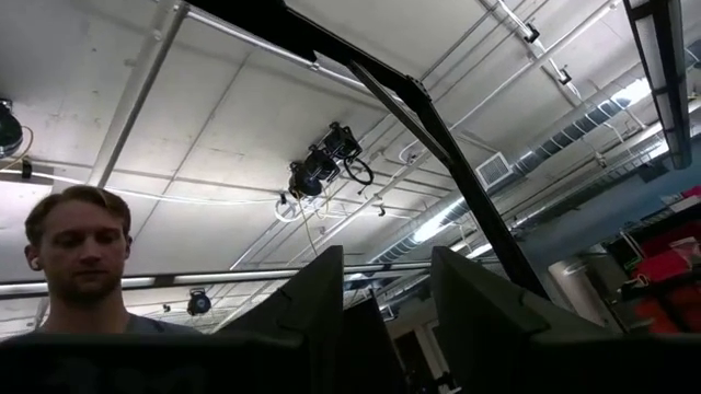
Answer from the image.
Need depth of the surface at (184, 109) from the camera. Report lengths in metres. 2.32 m.
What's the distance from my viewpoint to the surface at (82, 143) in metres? 2.31 m.
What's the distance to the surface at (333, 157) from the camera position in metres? 2.88 m.
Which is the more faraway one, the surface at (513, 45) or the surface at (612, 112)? The surface at (612, 112).
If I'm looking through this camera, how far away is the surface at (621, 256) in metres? 3.92 m.
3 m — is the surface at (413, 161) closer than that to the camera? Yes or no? No.
